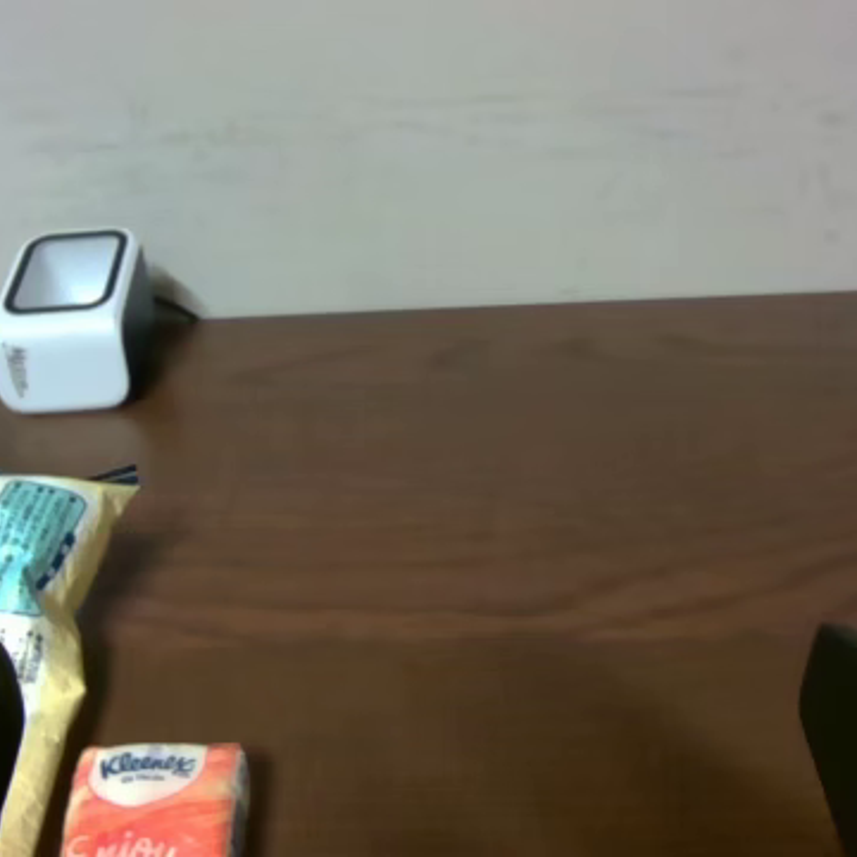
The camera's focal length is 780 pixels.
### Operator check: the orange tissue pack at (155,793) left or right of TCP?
Left

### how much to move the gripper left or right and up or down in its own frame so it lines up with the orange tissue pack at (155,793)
7.1 cm left; 12.3 cm down

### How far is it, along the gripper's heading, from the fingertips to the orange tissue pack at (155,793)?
Roughly 8.9 cm

